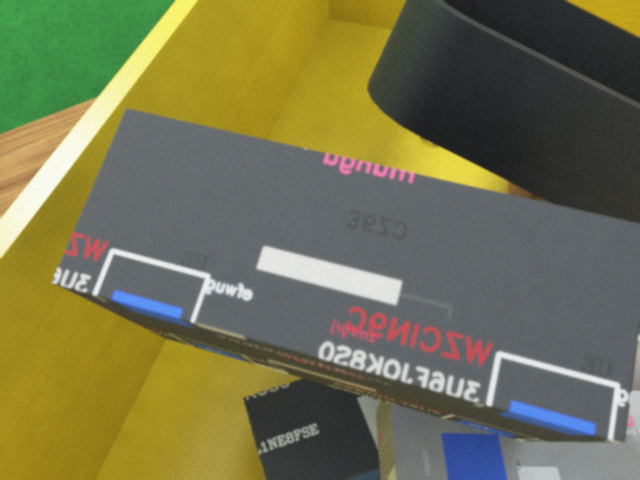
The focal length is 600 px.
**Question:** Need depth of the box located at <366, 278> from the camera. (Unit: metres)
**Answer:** 0.172 meters.

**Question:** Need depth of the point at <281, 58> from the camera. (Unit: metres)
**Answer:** 0.480 meters.

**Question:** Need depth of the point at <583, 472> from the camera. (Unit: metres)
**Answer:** 0.249 meters.

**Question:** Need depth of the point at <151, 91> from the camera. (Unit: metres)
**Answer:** 0.293 meters.

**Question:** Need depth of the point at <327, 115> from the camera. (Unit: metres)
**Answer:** 0.512 meters.

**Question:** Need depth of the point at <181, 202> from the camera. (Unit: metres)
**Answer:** 0.184 meters.

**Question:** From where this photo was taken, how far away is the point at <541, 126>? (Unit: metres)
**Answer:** 0.261 meters.

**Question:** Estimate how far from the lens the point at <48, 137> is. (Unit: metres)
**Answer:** 0.501 meters.

